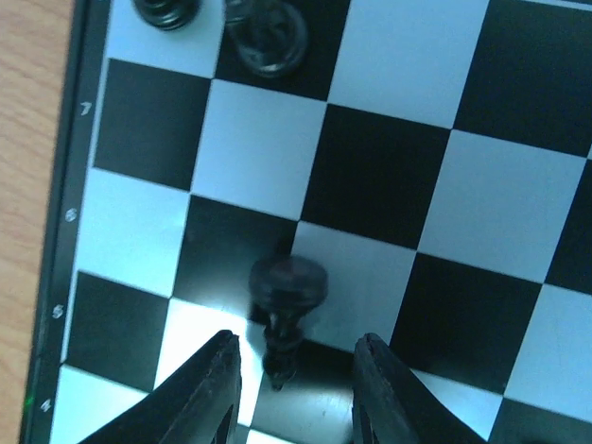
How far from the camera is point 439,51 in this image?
89 millimetres

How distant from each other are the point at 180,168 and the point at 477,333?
0.298 feet

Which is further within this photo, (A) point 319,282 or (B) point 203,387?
(A) point 319,282

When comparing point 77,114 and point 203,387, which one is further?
point 77,114

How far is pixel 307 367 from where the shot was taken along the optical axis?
104mm

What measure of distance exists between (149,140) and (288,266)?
5.4 centimetres

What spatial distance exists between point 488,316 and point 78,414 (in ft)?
0.421

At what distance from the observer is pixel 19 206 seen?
0.132 m

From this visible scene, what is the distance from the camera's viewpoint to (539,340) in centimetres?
9.3

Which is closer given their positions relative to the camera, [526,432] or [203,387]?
[203,387]

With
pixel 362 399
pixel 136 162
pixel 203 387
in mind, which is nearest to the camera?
pixel 203 387

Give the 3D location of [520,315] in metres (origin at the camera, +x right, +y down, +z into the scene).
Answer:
(0.057, 0.024, 0.093)

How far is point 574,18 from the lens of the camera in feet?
0.273

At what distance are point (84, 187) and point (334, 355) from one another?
3.43 inches

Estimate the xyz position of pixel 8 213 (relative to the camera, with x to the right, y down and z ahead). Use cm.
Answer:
(-10.5, -0.3, 13.3)

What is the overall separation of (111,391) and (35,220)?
6.6cm

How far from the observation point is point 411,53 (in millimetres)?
90

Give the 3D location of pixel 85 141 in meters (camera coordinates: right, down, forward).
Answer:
(-0.061, -0.024, 0.107)

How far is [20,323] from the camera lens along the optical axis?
0.452 ft

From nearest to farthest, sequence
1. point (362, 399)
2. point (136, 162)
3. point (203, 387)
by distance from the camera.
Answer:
point (203, 387), point (362, 399), point (136, 162)

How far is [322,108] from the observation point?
0.311 ft

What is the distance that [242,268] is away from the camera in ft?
0.340
